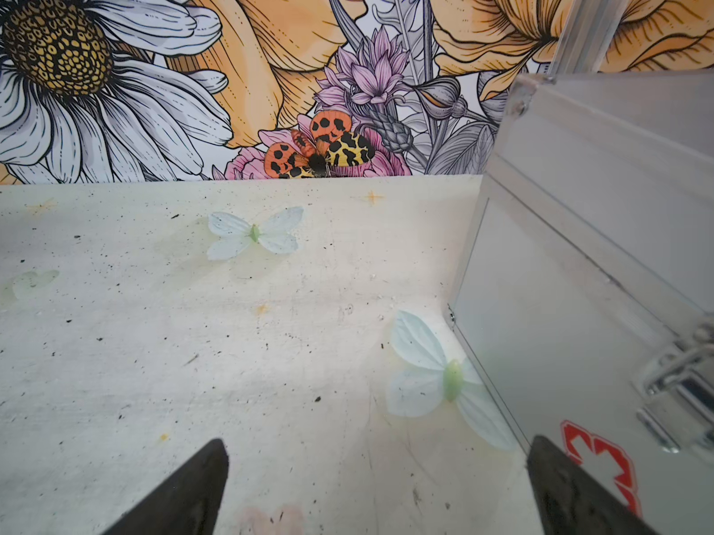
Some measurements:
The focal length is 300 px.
* **the silver case located at x=650, y=221 depth (mm):** 90
* **further back: the red outlined cross located at x=606, y=458 or the spot at x=467, y=39:** spot at x=467, y=39
* **viewer distance to the spot at x=126, y=79 (mm):** 370
* **the spot at x=332, y=362 compared to the spot at x=655, y=59, nearer:** spot at x=332, y=362
* **the spot at x=57, y=318 distance from lens (mm):** 255
* **the silver case located at x=650, y=221 ↔ the spot at x=655, y=59 distance (mm):** 416
* **the spot at x=47, y=359 depth from viewpoint (mm):** 229
* **camera range to the spot at x=69, y=409 (mm):** 202
